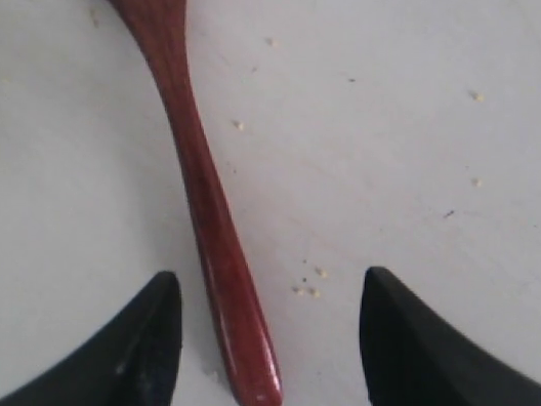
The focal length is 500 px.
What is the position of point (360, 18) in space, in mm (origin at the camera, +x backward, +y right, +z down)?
(-141, 26, -52)

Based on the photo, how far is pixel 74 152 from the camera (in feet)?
0.488

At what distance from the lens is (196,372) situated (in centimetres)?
15.8

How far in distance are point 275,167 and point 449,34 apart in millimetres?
62

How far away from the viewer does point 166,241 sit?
0.498 ft

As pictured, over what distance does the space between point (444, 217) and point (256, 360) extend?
69mm

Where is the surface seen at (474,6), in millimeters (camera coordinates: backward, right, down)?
(-140, 57, -55)

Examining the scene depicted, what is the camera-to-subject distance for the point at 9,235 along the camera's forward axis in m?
0.153

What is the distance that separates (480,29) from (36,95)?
12.9 cm

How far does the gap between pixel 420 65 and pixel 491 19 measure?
23 millimetres

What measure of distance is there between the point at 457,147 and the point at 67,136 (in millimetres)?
114

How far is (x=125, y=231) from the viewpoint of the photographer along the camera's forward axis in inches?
5.98

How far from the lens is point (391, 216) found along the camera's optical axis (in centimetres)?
14.9

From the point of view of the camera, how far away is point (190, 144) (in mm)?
145

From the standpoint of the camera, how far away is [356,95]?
0.473ft

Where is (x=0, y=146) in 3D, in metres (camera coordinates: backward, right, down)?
(-0.149, -0.079, -0.017)

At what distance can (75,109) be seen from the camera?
0.147m

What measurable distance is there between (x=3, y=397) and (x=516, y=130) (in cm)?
13.8
